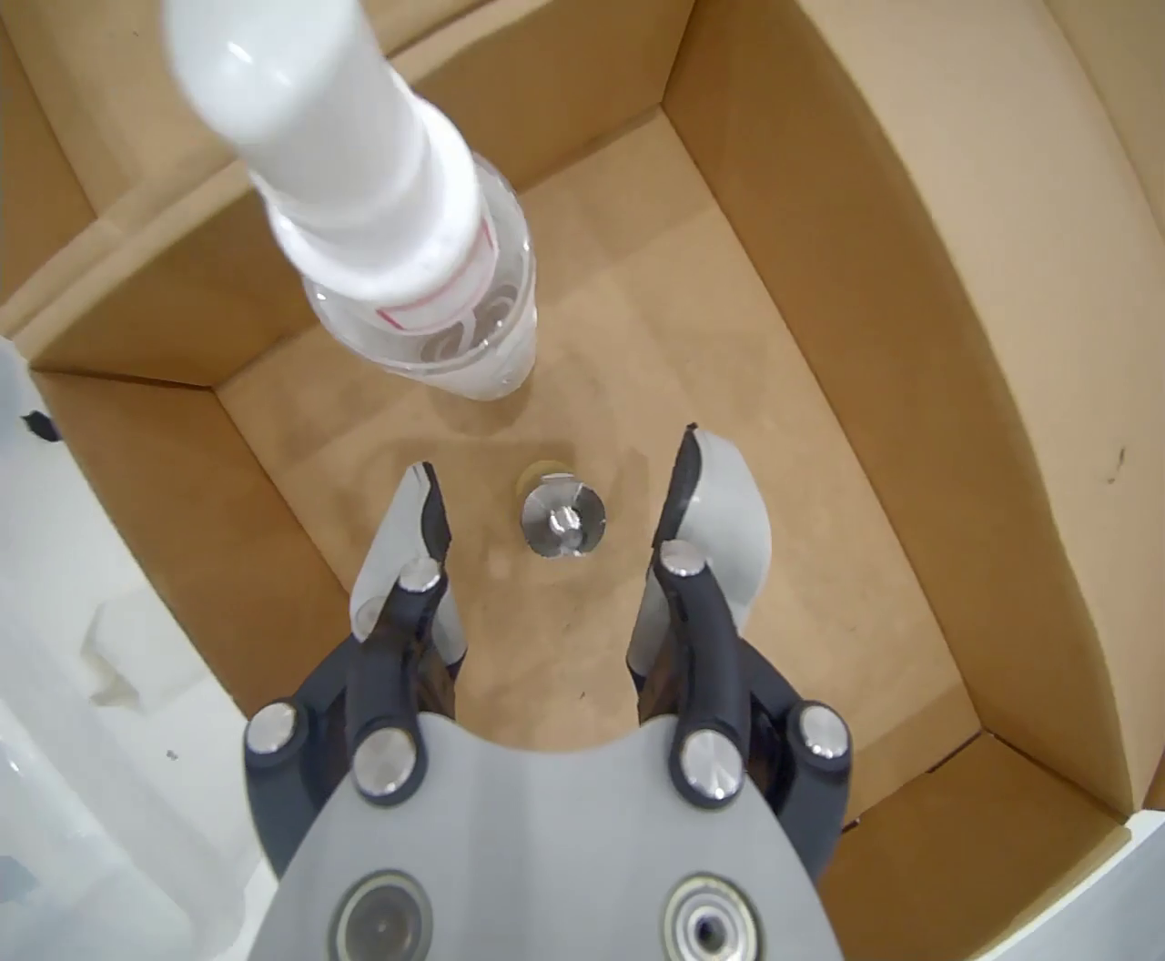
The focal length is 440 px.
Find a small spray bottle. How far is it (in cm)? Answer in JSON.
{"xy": [406, 238], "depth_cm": 5.1}
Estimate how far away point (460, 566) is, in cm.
16.9
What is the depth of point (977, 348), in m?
0.11
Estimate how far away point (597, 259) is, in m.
0.16
